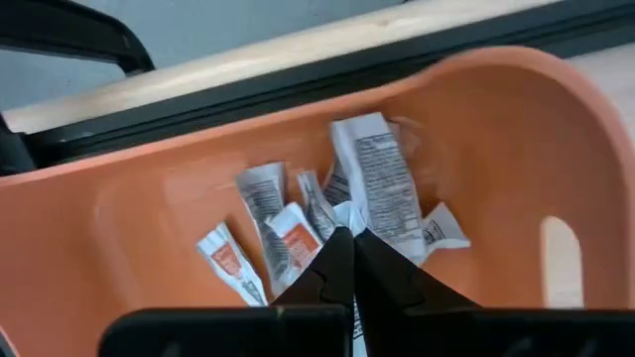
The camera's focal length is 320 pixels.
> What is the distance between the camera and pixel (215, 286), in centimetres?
17.0 cm
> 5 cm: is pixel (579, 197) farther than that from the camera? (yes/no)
Yes
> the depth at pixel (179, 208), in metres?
0.159 m
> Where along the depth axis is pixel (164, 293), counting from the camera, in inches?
6.8 in
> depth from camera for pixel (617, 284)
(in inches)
3.0 in
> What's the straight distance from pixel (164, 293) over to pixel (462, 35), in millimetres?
187 mm
